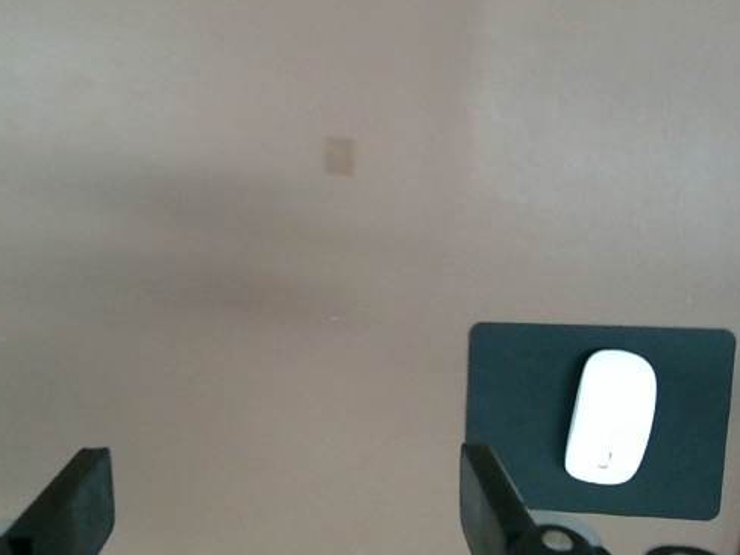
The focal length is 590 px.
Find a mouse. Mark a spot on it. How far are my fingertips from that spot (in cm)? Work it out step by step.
Where the fingertips would meet: pixel (289, 456), depth ≈ 16.4 cm
Mouse: pixel (610, 417), depth ≈ 46.0 cm
Ahead = object depth - fingertip depth = 46.0 - 16.4 = 29.6 cm
Right of the fingertips ≈ 23.4 cm
Down from the fingertips ≈ 8.3 cm
Distance = √(ahead² + right² + down²) = √(29.6² + 23.4² + 8.3²) = 38.6 cm
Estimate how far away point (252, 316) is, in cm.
49.8
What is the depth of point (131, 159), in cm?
48.8
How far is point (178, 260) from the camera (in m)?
0.498
